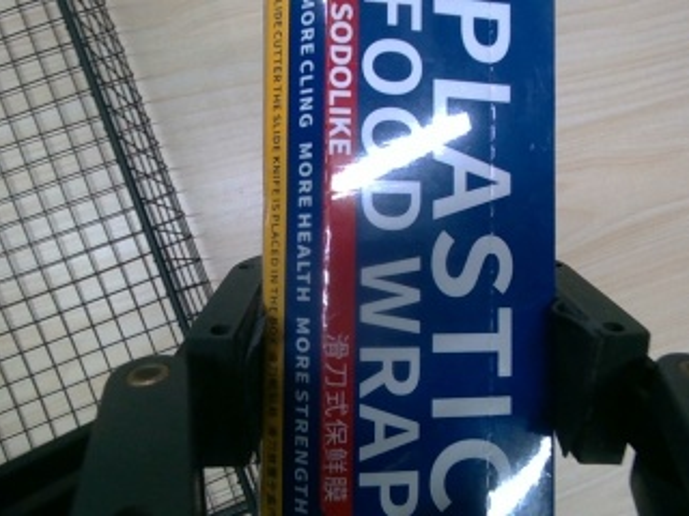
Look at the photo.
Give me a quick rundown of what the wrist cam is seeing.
The gripper's two black jaws are on either side of a long printed box of plastic food wrap. Behind it is a pale wood-grain surface, with a black wire mesh basket or rack on the left. There's some bright glare on the box's glossy face.
Along the viewing direction, how far away is the box at [433, 216]?
Depth: 81 mm.
Please compute the straight-line distance between point [201, 287] and the box at [433, 216].
My estimate is 196 mm.
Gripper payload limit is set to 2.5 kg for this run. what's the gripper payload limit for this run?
The payload limit is 2.5 kg.
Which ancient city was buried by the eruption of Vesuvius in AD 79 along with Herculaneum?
Pompeii was buried along with Herculaneum.
How far from the camera would you say point [201, 287] is?
I'd estimate 253 mm.
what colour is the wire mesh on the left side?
The wire mesh is black.
Is point [463, 411] nearer the camera than point [50, 373], or is it the reverse?
It looks like point [463, 411] is nearer.
